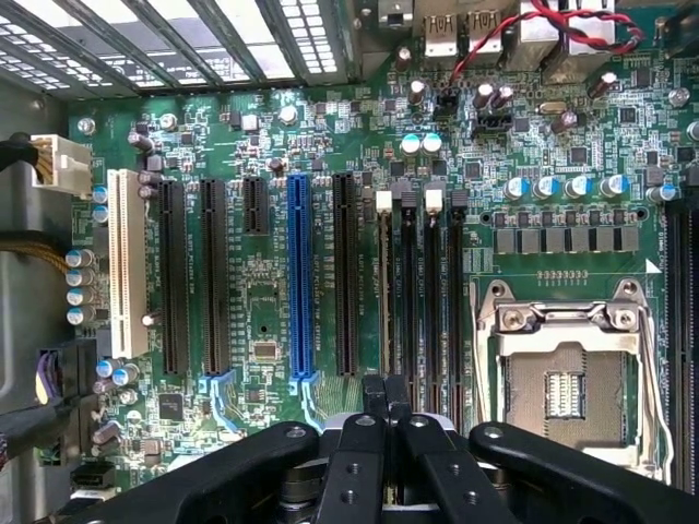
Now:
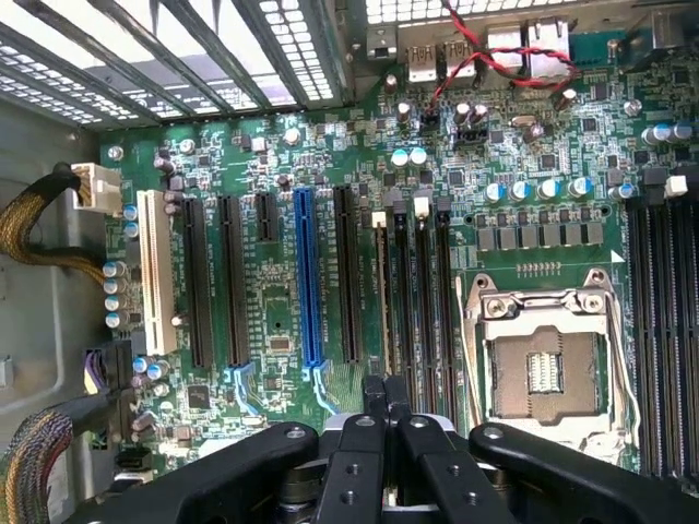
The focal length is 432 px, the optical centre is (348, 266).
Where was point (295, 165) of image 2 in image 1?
[290, 148]
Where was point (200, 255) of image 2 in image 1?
[178, 247]
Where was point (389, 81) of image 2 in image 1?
[402, 55]
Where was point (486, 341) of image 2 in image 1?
[500, 357]
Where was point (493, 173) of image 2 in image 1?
[515, 165]
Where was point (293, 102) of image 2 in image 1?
[291, 75]
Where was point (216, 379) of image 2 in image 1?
[192, 387]
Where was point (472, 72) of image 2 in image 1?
[498, 48]
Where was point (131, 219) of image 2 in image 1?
[101, 202]
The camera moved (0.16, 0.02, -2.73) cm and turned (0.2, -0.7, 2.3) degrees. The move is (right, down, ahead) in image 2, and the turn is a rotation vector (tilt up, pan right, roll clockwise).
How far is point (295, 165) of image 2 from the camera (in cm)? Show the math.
Same point in image 1: (290, 148)
Lens distortion: small
With the camera's turn undone = (290, 148) rotated by (-0.2, 0.7, -2.3) degrees = (291, 152)
Parallax in y = 152 - 165 = -13 px
Pixels from centre = 152 - 266 = -114 px
Depth = (focal length * move down - pixels from centre * move ahead) / parallax = (432 * 0.02 - (-114) * (-2.73)) / (-13) = (8.64 - 311.22) / (-13) = -302.58 / (-13) = 23.3 cm
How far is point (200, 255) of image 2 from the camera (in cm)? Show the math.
Same point in image 1: (178, 247)
Lens distortion: small
With the camera's turn undone = (178, 247) rotated by (-0.2, 0.7, -2.3) degrees = (183, 255)
Parallax in x = 183 - 200 = -17 px
Pixels from centre = 183 - 348 = -165 px
Depth = (focal length * move right - pixels from centre * move ahead) / parallax = (432 * 0.16 - (-165) * (-2.73)) / (-17) = (69.12 - 450.45) / (-17) = -381.33 / (-17) = 22.4 cm
